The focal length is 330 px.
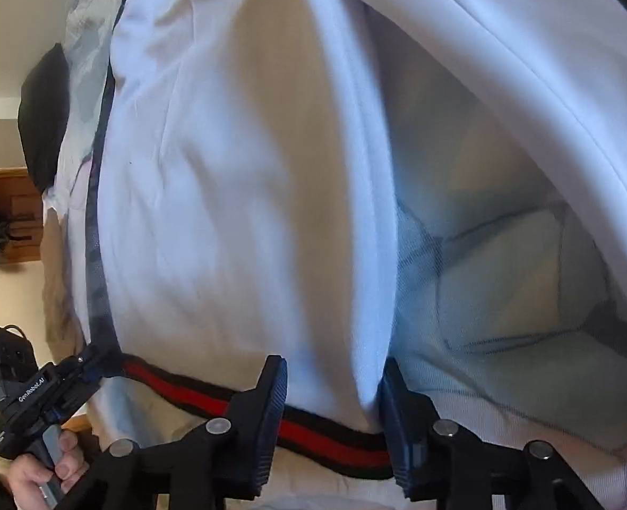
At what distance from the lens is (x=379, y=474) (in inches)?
3.91

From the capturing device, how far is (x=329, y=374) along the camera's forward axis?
11.3 centimetres

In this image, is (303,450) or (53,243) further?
(53,243)

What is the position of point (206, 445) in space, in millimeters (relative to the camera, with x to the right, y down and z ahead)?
(-27, 46, 68)

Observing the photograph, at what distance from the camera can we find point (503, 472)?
0.187ft

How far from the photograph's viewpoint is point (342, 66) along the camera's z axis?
0.094m

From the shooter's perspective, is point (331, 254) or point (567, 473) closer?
point (567, 473)

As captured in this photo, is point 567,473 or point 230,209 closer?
point 567,473

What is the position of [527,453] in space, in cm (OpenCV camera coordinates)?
(5.6, 5.1, 5.9)

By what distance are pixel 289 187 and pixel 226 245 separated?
4.3 cm

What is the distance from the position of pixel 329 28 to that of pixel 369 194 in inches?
2.44

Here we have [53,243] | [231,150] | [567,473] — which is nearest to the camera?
[567,473]

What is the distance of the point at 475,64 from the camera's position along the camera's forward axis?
7.0 centimetres

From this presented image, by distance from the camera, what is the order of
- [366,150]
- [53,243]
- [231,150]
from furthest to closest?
[53,243]
[231,150]
[366,150]

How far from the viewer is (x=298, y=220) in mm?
116

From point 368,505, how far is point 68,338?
16.12 inches

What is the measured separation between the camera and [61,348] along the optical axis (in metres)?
0.329

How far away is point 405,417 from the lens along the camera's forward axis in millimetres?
80

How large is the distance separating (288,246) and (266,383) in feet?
0.162

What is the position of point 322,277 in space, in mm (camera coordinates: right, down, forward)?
(3, 7, 109)

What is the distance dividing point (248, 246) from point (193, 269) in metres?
0.043

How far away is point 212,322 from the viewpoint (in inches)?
5.92

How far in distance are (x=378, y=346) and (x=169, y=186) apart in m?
0.138
